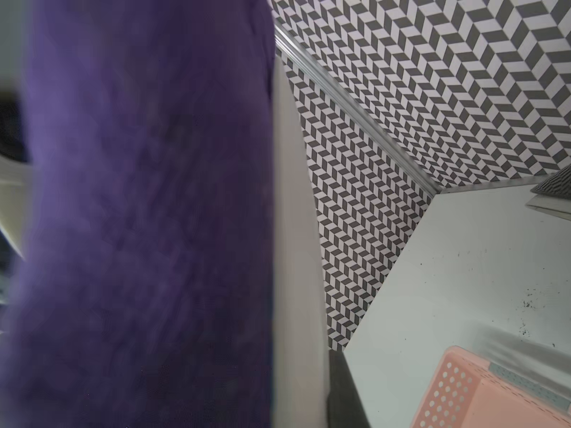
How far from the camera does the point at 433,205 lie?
675 mm

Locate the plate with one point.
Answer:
(298, 222)

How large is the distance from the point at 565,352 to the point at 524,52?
1.292 ft

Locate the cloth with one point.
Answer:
[145,222]

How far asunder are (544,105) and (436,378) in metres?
0.436

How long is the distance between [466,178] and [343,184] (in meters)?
0.315

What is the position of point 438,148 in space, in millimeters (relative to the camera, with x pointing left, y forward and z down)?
(-387, 595, -155)

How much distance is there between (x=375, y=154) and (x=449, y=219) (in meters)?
0.254

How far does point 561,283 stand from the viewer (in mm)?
340

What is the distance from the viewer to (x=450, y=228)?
0.584 m

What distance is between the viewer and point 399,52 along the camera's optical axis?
47.4cm

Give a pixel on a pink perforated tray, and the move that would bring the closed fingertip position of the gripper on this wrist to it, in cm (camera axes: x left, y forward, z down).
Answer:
(497, 400), offset (-29.1, 22.0, 19.0)

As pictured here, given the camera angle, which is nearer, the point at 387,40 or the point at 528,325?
the point at 528,325

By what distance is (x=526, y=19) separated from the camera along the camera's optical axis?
31.2 centimetres

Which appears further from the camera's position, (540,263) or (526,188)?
(526,188)

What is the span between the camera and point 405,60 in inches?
18.66

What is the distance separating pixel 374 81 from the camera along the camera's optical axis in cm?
56.9

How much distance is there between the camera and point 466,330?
410 millimetres

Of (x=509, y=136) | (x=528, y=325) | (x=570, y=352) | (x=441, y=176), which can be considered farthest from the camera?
(x=441, y=176)

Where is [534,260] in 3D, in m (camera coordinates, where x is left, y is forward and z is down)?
(-0.422, 0.387, 0.073)
